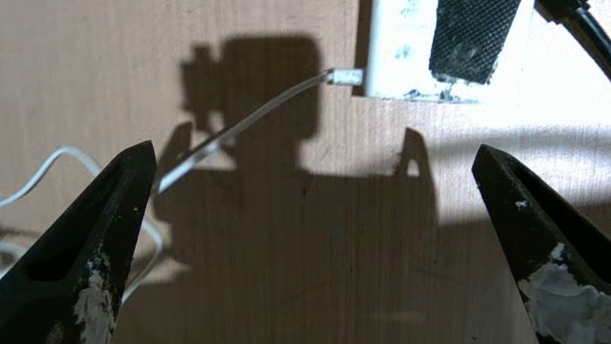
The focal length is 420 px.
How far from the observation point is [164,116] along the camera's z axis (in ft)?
0.689

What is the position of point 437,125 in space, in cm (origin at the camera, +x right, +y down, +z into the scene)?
(5.6, -2.0, 18.6)

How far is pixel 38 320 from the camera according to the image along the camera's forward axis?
61mm

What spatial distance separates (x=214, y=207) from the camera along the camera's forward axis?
0.213 metres

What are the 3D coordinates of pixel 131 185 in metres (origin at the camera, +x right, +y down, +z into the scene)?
(-0.040, 0.003, 0.094)

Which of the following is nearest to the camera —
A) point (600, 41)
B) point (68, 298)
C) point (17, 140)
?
point (68, 298)

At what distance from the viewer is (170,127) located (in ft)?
0.690

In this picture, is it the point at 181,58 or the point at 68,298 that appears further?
the point at 181,58

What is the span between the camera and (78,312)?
0.224ft

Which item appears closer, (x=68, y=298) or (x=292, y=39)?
(x=68, y=298)

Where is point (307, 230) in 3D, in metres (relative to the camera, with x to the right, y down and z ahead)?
(0.001, 0.028, 0.205)

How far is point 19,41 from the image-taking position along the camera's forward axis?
0.733 ft

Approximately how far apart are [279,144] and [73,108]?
117mm

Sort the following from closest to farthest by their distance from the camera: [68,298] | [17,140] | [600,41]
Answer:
[68,298]
[600,41]
[17,140]

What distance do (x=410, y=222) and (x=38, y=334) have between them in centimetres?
15.9

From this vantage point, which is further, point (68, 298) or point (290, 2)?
point (290, 2)

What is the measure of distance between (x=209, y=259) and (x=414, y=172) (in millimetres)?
112

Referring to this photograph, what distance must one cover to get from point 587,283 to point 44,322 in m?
0.089

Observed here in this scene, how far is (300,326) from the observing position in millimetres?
213

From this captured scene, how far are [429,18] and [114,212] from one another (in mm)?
128

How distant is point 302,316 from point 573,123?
14.9 cm

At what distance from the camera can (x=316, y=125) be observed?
195mm

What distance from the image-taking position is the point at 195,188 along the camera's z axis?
213mm
